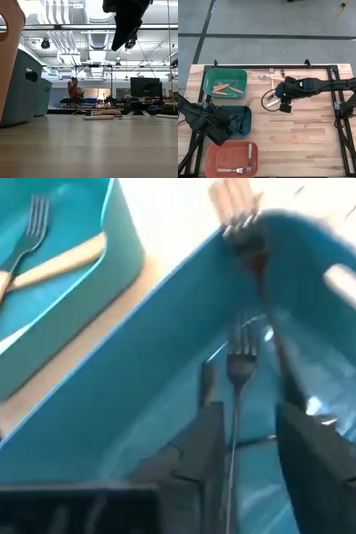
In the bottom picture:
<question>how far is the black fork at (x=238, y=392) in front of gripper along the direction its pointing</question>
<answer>~0.168 meters</answer>
